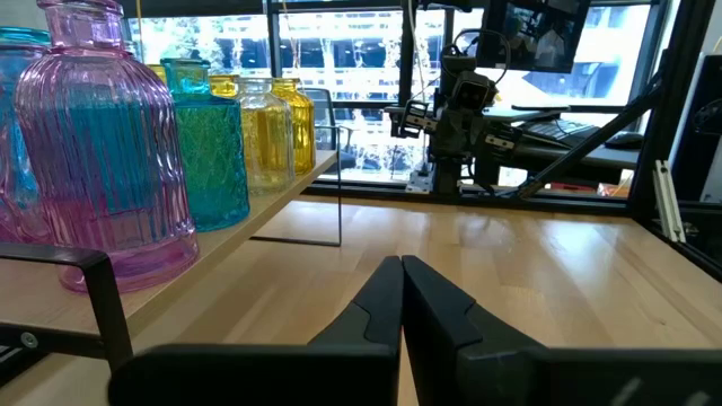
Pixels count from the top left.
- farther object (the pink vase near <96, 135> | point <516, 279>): Point <516, 279>
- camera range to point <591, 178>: 36.6 in
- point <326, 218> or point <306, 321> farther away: Point <326, 218>
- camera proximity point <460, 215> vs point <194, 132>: Point <194, 132>
